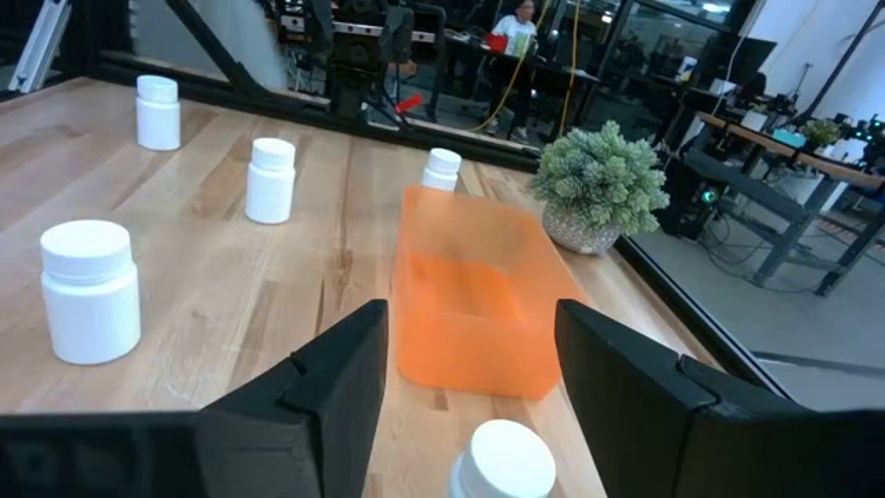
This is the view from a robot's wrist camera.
- claw tip to the bottle at (90,271) distance (centimetres): 22.0
